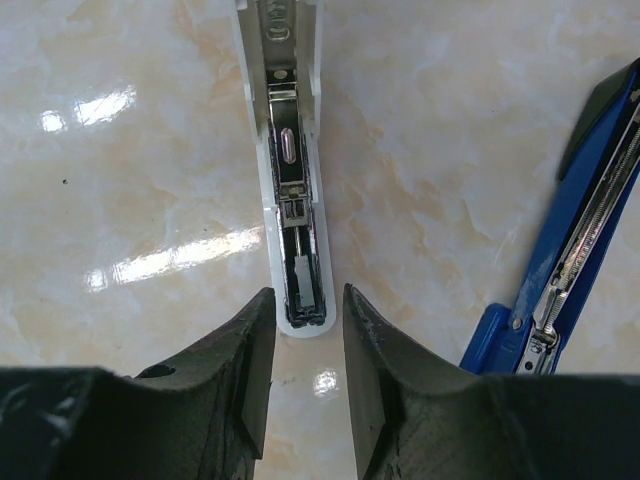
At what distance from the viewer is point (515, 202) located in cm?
20.7

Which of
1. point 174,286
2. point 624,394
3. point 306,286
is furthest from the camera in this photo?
point 174,286

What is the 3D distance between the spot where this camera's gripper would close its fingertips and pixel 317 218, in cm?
5.6

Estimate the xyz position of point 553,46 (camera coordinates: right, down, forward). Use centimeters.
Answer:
(12.5, -10.5, 20.7)

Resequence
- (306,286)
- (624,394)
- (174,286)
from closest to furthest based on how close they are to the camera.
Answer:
(624,394), (306,286), (174,286)

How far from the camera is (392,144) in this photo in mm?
202

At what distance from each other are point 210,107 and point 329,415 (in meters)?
0.168

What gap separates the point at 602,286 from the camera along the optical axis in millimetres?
210

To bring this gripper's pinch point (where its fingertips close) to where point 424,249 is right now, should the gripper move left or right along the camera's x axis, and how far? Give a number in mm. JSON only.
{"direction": "right", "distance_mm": 58}

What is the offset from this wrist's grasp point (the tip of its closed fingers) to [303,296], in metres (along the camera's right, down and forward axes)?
(-0.003, 0.003, 0.023)

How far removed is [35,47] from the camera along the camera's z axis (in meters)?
0.190

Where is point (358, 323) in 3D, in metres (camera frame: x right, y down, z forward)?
(0.010, 0.022, 0.106)

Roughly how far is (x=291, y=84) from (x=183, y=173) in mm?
77

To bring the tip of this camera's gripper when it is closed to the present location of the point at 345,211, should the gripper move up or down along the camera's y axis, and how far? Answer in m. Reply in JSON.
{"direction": "up", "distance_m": 0.036}

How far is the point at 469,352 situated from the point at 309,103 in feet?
0.480

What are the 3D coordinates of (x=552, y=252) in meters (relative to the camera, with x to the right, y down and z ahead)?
(0.110, 0.004, 0.183)

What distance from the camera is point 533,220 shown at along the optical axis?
0.207m

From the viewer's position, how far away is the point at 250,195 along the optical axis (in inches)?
7.79

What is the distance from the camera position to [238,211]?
0.198 meters

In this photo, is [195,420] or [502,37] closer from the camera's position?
[195,420]

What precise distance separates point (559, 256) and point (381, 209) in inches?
3.41

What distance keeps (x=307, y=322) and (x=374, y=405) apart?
0.345 ft

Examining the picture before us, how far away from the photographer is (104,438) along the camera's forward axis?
33mm

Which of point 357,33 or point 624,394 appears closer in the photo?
point 624,394

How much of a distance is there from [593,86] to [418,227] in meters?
0.123

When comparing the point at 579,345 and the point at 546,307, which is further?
the point at 579,345

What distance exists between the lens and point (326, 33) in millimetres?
200
